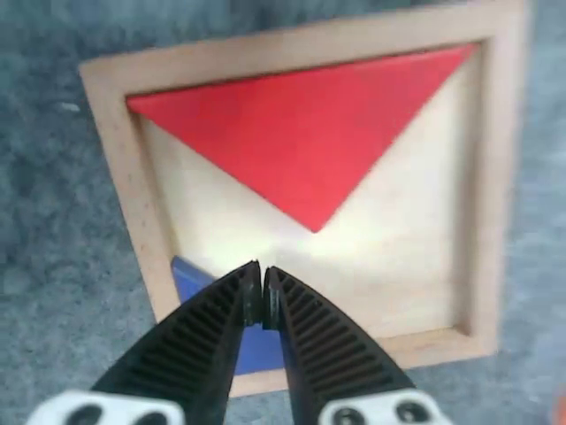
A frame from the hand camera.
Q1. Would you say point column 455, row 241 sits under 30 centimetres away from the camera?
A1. yep

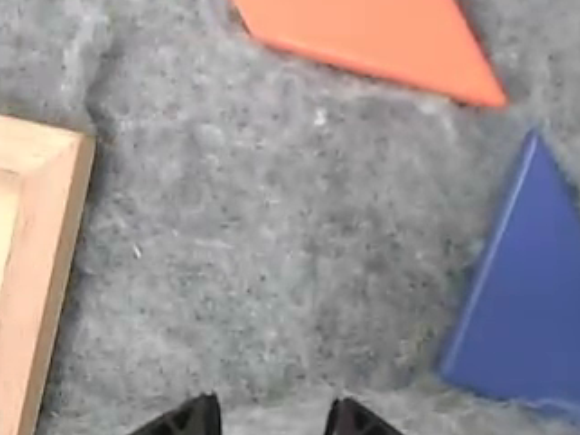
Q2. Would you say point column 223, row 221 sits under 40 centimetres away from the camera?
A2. yep

